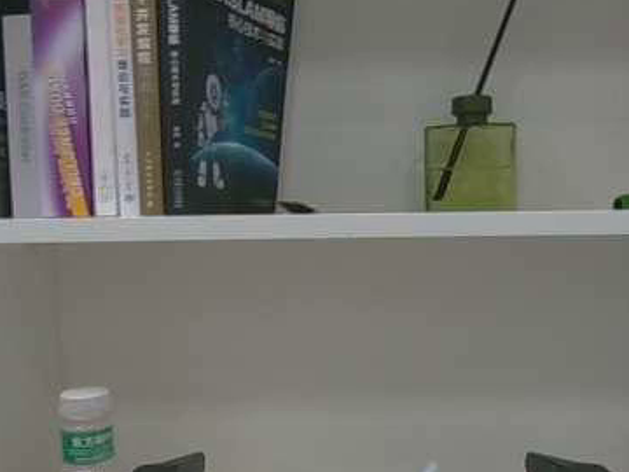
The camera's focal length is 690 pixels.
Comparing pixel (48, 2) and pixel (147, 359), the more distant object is pixel (147, 359).
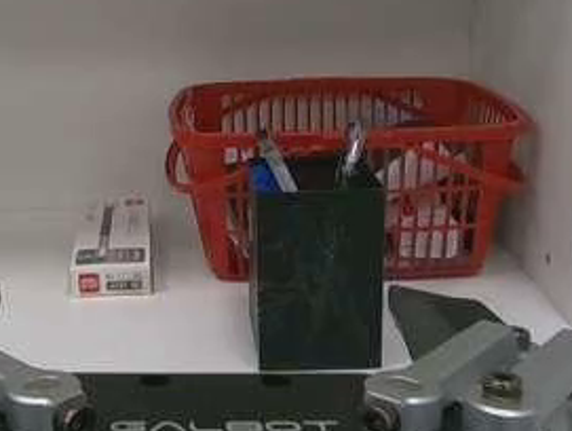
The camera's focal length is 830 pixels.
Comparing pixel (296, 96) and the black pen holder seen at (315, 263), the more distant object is pixel (296, 96).
